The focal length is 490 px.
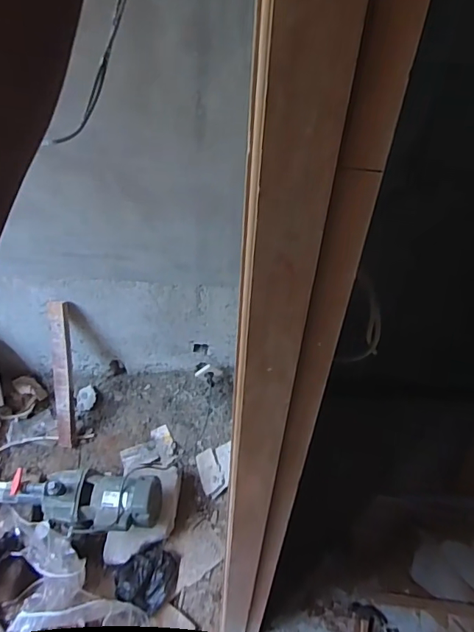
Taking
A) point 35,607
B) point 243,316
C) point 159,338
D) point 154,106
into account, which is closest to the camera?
point 243,316

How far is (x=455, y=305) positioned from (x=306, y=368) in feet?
3.78

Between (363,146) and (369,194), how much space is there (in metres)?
0.04

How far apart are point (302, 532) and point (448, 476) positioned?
51.0 centimetres

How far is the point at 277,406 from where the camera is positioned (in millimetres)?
582

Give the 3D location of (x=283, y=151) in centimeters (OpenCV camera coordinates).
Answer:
(3.5, -12.2, 36.1)

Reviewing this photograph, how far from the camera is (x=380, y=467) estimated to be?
5.211 ft

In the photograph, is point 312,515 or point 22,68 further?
point 312,515

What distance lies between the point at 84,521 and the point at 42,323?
692mm

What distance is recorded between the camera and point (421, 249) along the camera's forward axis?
1510 mm

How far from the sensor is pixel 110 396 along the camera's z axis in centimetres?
190.7

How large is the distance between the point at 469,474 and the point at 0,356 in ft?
5.55

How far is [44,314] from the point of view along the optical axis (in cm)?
167.4

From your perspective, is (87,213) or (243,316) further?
(87,213)

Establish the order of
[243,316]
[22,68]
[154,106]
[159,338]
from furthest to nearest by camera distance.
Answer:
[159,338]
[154,106]
[243,316]
[22,68]

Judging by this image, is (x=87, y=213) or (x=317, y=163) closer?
(x=317, y=163)

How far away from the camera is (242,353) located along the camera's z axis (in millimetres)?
521

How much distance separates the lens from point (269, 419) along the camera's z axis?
60.1cm

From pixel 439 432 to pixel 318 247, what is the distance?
137.3cm

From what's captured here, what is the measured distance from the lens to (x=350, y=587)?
1451 millimetres

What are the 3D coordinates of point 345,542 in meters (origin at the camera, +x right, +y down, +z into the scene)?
(0.338, 0.705, 1.522)

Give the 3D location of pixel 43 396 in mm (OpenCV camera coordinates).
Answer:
(-738, 307, 1859)

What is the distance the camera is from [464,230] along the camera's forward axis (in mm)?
1431
